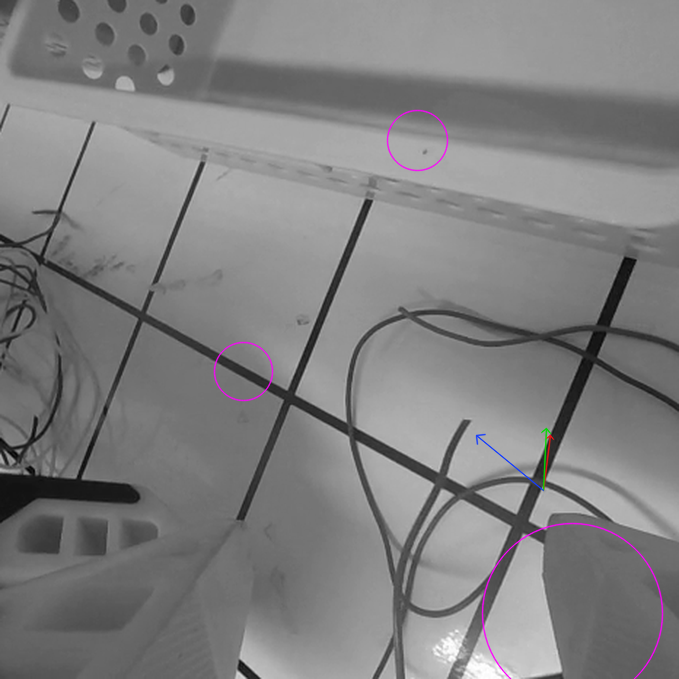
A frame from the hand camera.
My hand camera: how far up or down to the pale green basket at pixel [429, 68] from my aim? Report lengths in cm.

Up 6.6 cm

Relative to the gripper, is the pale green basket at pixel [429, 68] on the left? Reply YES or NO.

NO

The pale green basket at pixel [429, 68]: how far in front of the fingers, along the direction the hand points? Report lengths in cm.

17.5 cm

